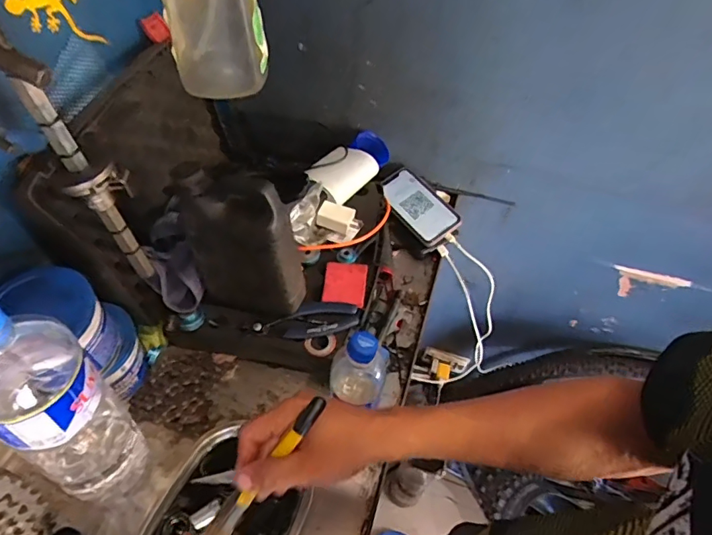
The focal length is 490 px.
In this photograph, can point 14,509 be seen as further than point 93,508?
No

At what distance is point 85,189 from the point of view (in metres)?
0.478

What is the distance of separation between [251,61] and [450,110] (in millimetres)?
537

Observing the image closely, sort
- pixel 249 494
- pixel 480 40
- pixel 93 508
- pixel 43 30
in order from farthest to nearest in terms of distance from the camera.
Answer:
pixel 480 40, pixel 93 508, pixel 43 30, pixel 249 494

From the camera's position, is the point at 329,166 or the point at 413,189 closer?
the point at 329,166

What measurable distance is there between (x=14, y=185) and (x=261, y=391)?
363 mm

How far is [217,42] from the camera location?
13.04 inches

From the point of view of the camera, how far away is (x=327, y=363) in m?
0.622

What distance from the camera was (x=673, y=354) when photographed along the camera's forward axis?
394 millimetres

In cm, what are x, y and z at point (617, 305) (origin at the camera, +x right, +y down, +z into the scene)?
(52.0, 7.6, 97.5)

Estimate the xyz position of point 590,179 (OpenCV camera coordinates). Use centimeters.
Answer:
(38.5, -14.5, 80.2)

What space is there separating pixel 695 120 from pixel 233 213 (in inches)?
24.80

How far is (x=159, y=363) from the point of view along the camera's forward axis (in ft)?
2.108

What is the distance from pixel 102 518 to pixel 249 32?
53.6 centimetres

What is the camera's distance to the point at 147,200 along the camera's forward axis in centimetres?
63.8

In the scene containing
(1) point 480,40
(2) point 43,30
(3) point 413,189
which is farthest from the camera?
(3) point 413,189

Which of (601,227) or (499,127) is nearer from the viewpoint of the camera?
(499,127)

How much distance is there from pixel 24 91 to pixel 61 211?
5.29 inches

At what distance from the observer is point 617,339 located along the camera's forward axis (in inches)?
40.87

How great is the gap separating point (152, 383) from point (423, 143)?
22.28 inches

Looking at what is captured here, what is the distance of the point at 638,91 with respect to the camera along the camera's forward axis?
63.6cm

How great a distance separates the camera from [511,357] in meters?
1.186

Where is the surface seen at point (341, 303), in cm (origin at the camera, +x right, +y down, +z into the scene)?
(-1.9, 4.8, 65.7)
